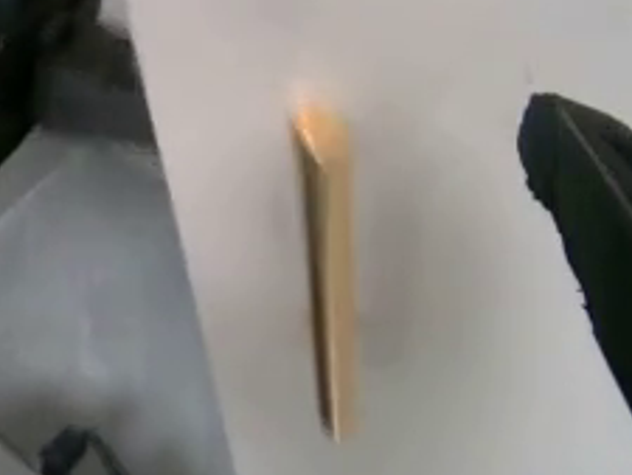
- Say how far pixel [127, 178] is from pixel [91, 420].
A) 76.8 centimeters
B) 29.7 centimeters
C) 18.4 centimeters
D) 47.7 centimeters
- B
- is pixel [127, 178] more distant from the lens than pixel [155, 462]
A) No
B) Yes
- B
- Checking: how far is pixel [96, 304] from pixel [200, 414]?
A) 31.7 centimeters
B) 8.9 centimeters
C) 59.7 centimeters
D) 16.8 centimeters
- D
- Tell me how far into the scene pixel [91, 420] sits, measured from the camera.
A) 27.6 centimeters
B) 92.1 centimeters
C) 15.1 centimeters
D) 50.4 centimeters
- B
